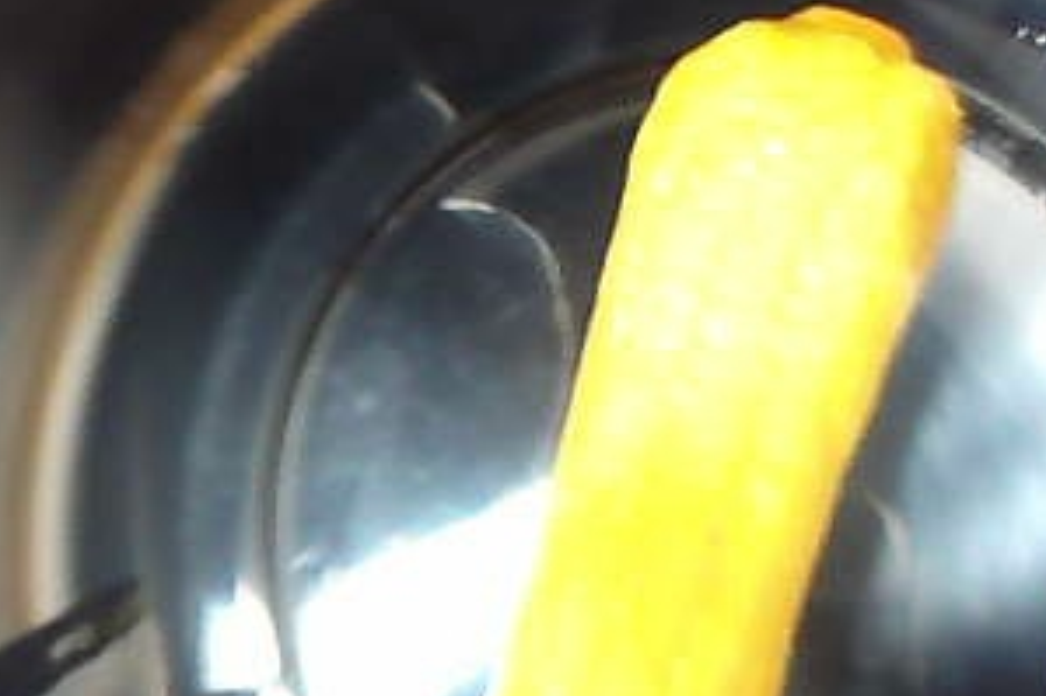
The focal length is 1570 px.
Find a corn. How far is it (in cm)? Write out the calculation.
Location: (792, 148)
Opposite edges: (547, 525), (797, 605)
Size in the image = √((797 − 547)² + (605 − 525)²) = 262 px
Actual size ≈ 3.0 cm
Depth = focal length × actual size ÷ size in the image = 1570 × 3.0 ÷ 262 = 18.0 cm
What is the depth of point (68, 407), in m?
0.211
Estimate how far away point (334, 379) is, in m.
0.237
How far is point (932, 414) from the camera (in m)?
0.232
